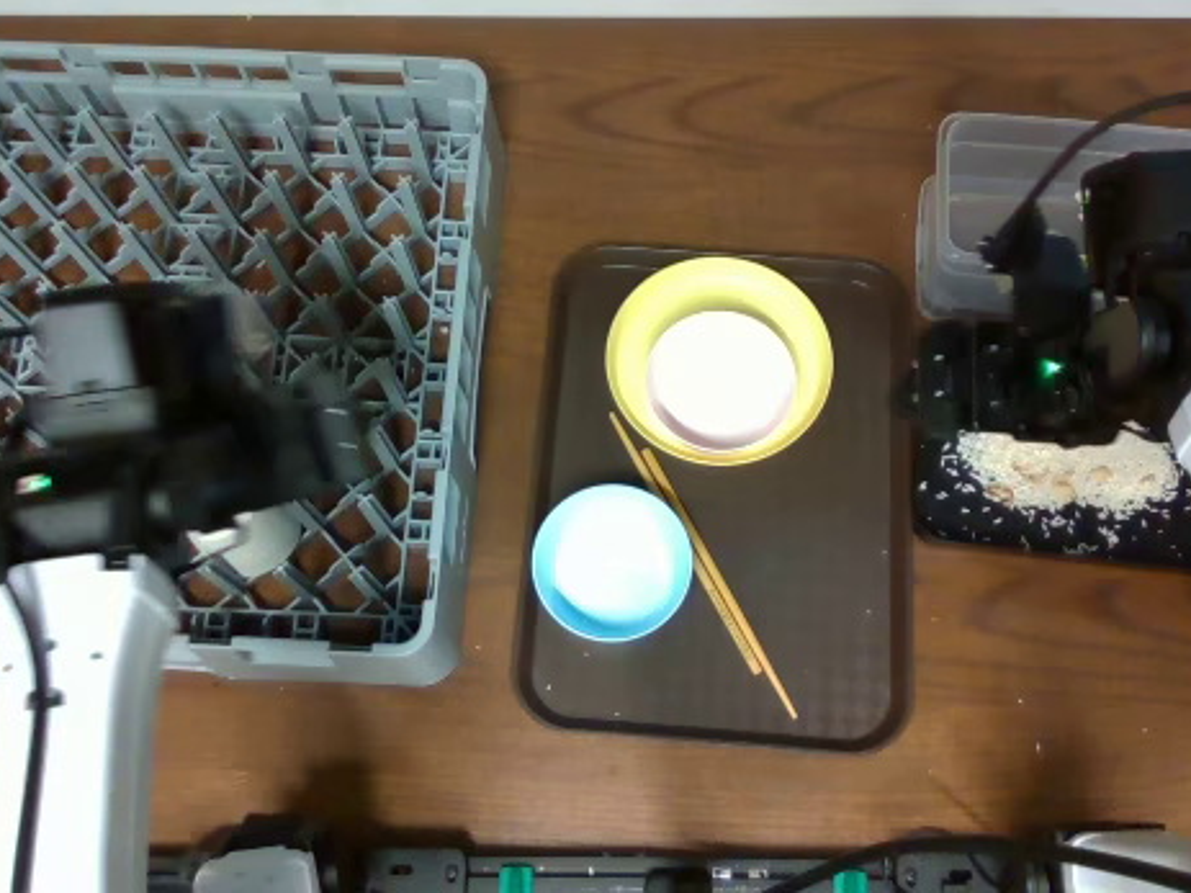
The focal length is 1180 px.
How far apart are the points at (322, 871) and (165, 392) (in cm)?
31.4
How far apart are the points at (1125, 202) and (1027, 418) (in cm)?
13.6
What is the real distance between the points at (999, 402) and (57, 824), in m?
0.52
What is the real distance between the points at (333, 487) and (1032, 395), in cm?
39.6
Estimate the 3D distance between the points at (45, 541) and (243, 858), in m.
0.28
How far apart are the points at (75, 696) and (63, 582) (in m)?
0.05
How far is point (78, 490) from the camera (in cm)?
49.0
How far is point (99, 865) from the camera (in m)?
0.42
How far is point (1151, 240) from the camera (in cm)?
57.2
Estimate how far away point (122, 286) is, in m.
0.54
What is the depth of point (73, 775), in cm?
43.5
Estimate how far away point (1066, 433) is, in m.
0.68
